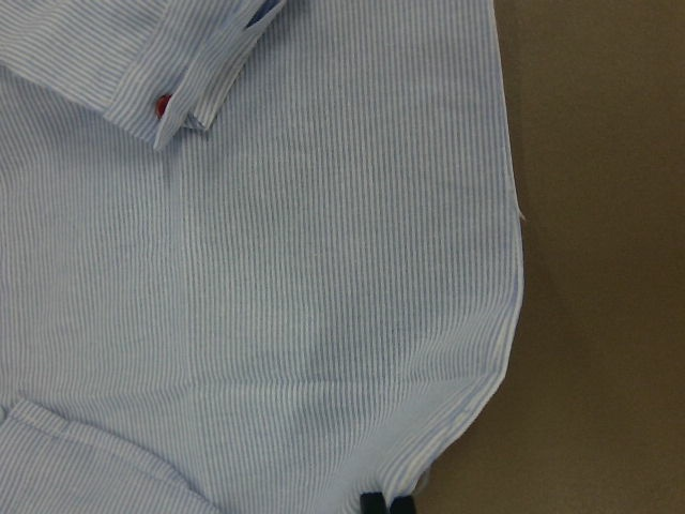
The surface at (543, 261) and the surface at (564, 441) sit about 7.9 cm from each other.
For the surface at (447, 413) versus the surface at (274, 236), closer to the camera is the surface at (447, 413).
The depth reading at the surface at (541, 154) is 21.5 cm.
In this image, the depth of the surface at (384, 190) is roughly 22.6 cm.
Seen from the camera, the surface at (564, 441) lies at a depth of 21.5 cm.
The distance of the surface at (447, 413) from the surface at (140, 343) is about 15.5 cm.
